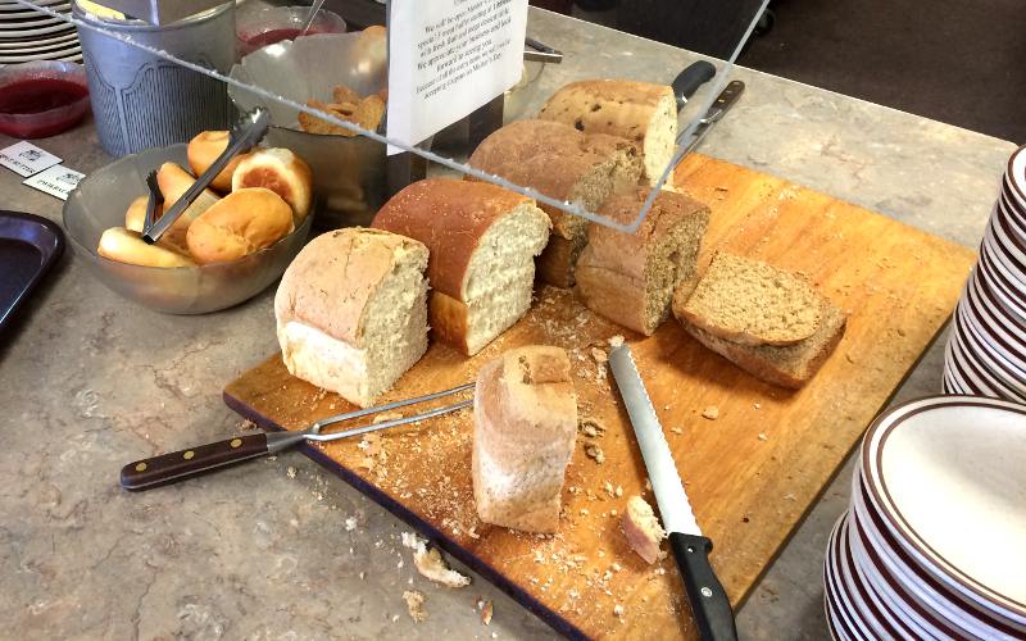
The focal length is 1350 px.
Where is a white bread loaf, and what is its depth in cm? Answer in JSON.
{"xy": [523, 437], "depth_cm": 102.7}
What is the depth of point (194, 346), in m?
1.234
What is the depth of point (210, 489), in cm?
110.6
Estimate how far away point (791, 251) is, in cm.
137.0
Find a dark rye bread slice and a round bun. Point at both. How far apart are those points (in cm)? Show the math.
Dark rye bread slice: at (777, 355), depth ≈ 120.3 cm
Round bun: at (239, 226), depth ≈ 119.1 cm
Gap across the image ≈ 49.1 cm
Depth gap = 120.3 - 119.1 = 1.2 cm
Distance = √(gap across the image² + depth gap²) = √(49.1² + 1.2²) = 49.1 cm
